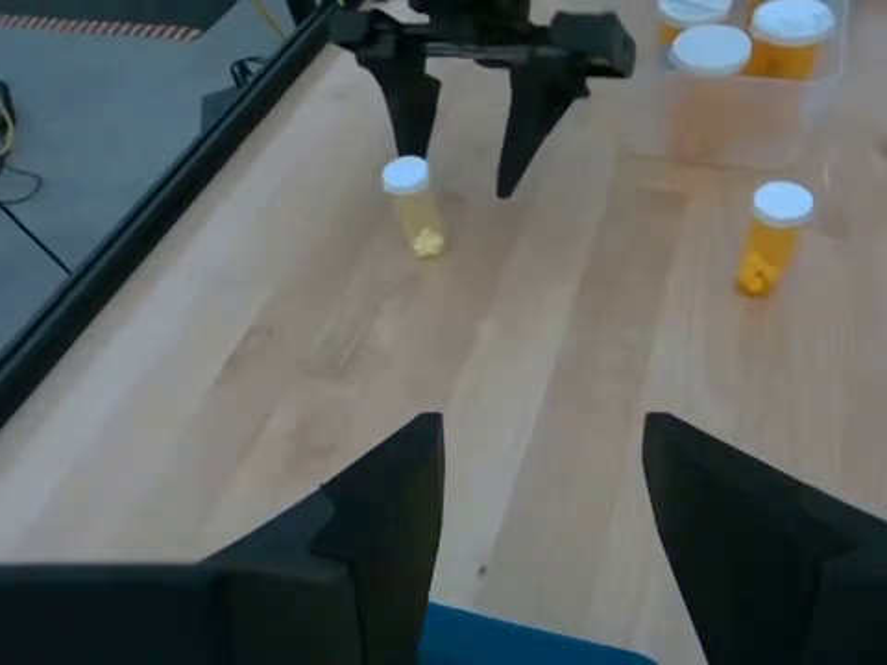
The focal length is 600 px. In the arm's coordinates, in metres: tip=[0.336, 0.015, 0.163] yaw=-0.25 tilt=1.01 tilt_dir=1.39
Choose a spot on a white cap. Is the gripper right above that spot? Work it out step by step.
White cap: pixel (712, 47)
Spot straight below the gripper: (566, 638)
Offset right in the image ≈ 0.109 m
Offset up in the image ≈ 0.296 m
Image right, in the arm's axes = (cos(yaw), sin(yaw)) = (cos(-0.25), sin(-0.25)) = (0.969, -0.247)
Image up, in the arm's axes = (-sin(yaw), cos(yaw)) = (0.247, 0.969)
Move = offset right × image right + offset up × image up = 0.109 × (0.969, -0.247) + 0.296 × (0.247, 0.969) = (0.179, 0.260) m
Target = tip + move = (0.336, 0.015) + (0.179, 0.260) = (0.515, 0.275) m
Distance to move = √(0.179² + 0.260²) = 0.316 m
Lined up (within 0.02 m)? 0.316 ≥ 0.02, so no
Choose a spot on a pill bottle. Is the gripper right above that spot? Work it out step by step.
Pill bottle: pixel (407, 172)
Spot straight below the gripper: (566, 638)
Offset right in the image ≈ -0.069 m
Offset up in the image ≈ 0.223 m
Image right, in the arm's axes = (cos(yaw), sin(yaw)) = (cos(-0.25), sin(-0.25)) = (0.969, -0.247)
Image up, in the arm's axes = (-sin(yaw), cos(yaw)) = (0.247, 0.969)
Move = offset right × image right + offset up × image up = -0.069 × (0.969, -0.247) + 0.223 × (0.247, 0.969) = (-0.012, 0.233) m
Target = tip + move = (0.336, 0.015) + (-0.012, 0.233) = (0.324, 0.248) m
Distance to move = √((-0.012)² + 0.233²) = 0.233 m
Lined up (within 0.02 m)? 0.233 ≥ 0.02, so no
